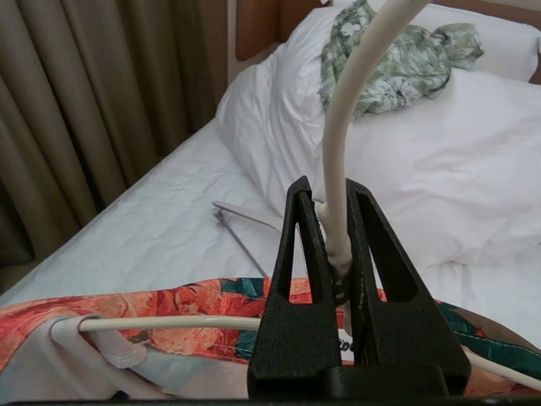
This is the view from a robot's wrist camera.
proximity winner point (24, 167) vs the pillows at (447, 141) = pillows at (447, 141)
point (256, 18) depth from viewpoint (m) = 1.37
point (449, 243) distance from viewpoint (m) = 0.84
